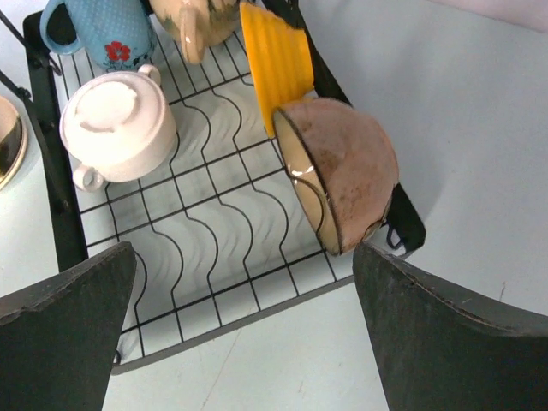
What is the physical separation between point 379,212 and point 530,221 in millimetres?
193

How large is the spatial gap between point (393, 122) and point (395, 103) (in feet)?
0.082

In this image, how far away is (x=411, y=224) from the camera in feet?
1.000

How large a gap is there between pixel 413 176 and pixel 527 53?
20.8 cm

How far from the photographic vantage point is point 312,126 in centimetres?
24.8

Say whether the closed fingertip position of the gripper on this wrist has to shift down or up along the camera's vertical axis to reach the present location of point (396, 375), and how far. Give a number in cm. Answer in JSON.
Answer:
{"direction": "down", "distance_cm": 3.1}

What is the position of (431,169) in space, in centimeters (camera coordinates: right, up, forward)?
(15.7, 3.6, 38.4)

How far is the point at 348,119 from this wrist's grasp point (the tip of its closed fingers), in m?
0.144

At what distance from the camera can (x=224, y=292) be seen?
12.79 inches

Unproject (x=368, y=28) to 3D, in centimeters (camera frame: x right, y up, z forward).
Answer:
(11.4, 21.6, 45.8)

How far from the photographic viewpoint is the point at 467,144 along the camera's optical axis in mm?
393

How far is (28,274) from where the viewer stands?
35.6 cm

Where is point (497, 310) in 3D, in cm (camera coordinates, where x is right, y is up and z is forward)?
(4.7, -2.2, 8.2)

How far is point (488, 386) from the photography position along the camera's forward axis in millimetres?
69

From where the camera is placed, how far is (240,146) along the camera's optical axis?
378 millimetres

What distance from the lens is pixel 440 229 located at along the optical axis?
0.361 meters

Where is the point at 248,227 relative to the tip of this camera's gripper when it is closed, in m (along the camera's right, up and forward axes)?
(-0.011, -0.002, 0.198)

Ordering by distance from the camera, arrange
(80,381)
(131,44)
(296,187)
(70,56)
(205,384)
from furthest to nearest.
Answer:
(70,56)
(131,44)
(296,187)
(205,384)
(80,381)

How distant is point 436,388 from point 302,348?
25.2 centimetres

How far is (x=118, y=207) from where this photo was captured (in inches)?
14.08

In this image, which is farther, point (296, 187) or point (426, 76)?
point (426, 76)

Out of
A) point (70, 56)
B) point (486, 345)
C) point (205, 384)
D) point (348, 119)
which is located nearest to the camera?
point (486, 345)

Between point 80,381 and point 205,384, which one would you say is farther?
point 205,384

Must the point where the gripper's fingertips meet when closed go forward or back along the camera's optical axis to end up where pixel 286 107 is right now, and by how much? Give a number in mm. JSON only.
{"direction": "forward", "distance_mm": 119}

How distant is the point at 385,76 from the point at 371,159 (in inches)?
8.85

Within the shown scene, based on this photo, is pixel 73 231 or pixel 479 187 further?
pixel 479 187

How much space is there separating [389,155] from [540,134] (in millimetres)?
236
